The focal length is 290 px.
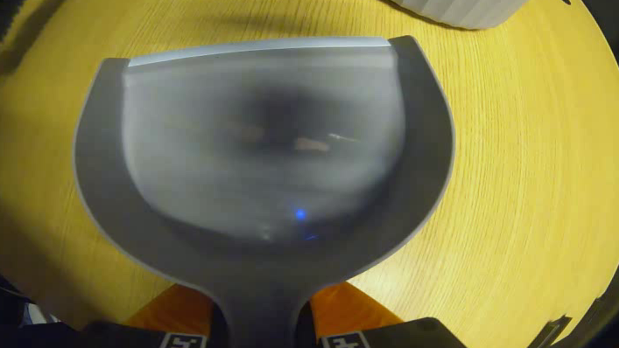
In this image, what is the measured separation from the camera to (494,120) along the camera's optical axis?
169 millimetres

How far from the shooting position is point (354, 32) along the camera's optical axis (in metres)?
0.174

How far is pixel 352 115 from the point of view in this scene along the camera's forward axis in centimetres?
14.9

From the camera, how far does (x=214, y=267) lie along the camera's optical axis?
0.380ft

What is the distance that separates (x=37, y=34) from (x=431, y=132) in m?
0.400

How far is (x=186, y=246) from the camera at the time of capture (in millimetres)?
124

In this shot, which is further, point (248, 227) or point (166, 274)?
point (248, 227)

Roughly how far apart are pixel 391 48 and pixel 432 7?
0.068m

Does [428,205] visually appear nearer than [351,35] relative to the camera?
Yes

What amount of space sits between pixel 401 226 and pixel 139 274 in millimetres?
156

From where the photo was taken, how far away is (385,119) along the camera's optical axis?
0.148m

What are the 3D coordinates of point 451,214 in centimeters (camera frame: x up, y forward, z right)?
(-3.1, 16.0, 9.0)

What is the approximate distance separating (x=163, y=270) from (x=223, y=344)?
4.5 centimetres

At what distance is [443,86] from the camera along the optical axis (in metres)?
0.170

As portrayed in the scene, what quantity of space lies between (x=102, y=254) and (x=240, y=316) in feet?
0.410

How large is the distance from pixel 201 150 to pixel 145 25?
0.143 m

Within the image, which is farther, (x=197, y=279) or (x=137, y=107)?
(x=137, y=107)

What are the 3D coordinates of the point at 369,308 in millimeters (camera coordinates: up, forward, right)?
(-60, 97, 25)

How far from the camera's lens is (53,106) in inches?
6.12

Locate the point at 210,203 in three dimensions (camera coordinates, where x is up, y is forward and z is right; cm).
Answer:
(-1.8, 14.0, -5.1)

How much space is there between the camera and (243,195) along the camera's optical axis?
0.142 m
